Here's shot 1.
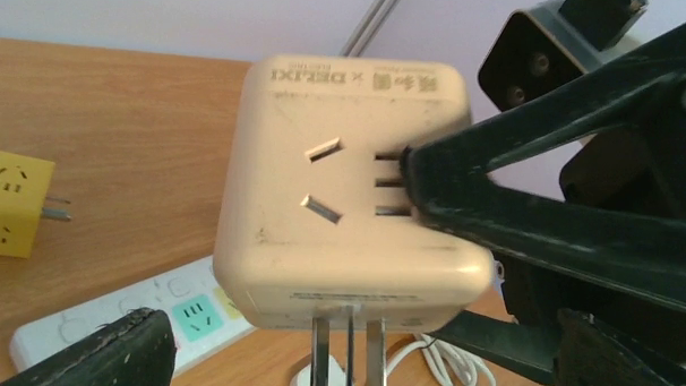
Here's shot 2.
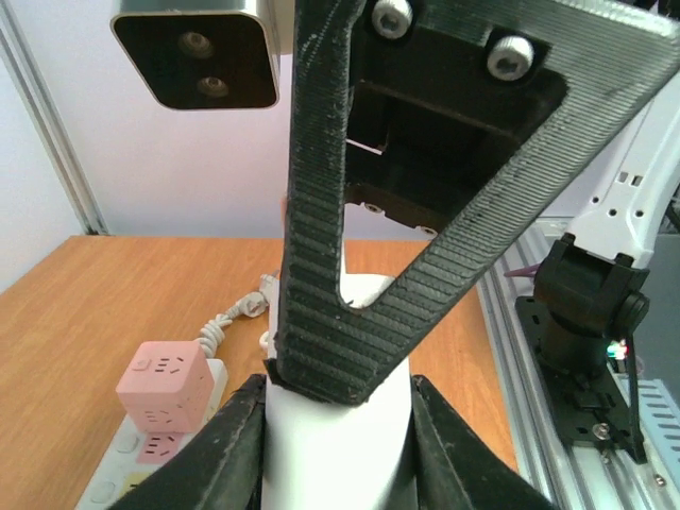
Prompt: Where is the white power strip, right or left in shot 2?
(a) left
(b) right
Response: (a)

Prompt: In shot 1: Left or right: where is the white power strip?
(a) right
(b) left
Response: (b)

